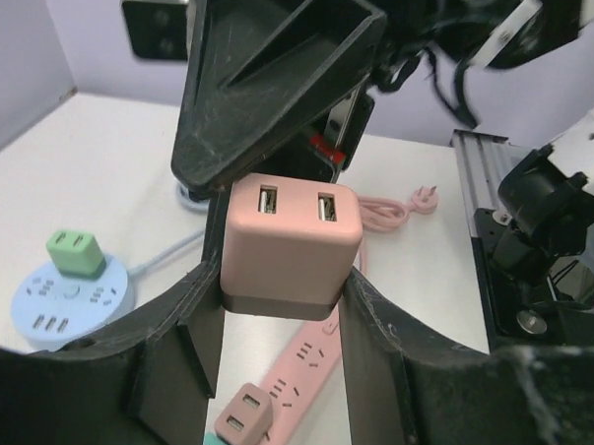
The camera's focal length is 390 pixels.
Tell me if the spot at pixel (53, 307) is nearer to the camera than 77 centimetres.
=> yes
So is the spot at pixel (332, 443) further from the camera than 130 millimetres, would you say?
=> yes
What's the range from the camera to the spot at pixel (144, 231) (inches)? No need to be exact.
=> 19
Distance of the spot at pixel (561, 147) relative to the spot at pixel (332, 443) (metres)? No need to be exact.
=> 0.34
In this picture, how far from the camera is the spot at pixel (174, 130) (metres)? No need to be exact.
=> 0.65
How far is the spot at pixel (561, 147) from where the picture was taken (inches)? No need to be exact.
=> 14
